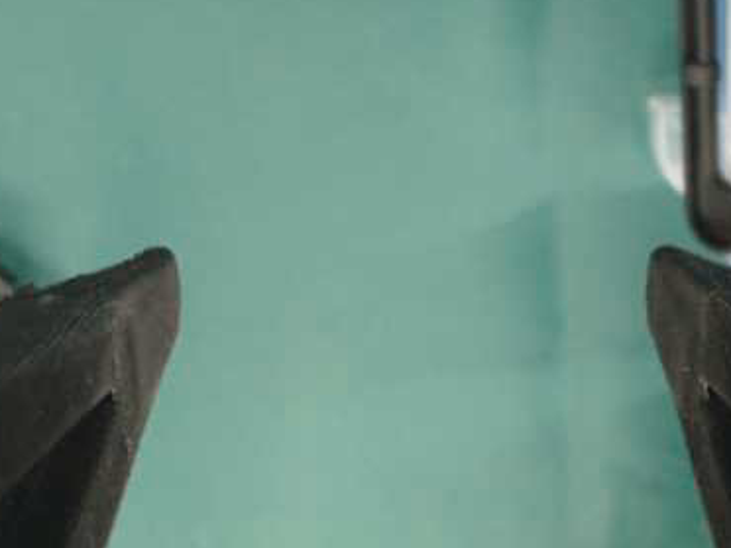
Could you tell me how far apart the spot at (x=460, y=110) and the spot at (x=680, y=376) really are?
I'd say 25.7 centimeters.
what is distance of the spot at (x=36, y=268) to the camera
Roughly 42.3 centimeters from the viewpoint.
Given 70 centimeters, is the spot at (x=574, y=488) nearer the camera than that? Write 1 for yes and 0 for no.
1
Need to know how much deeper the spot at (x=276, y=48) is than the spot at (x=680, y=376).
Depth difference is 24.0 centimeters.
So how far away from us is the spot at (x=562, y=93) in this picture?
Roughly 40.6 centimeters.
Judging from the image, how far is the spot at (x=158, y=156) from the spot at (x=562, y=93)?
Around 13.4 centimeters.
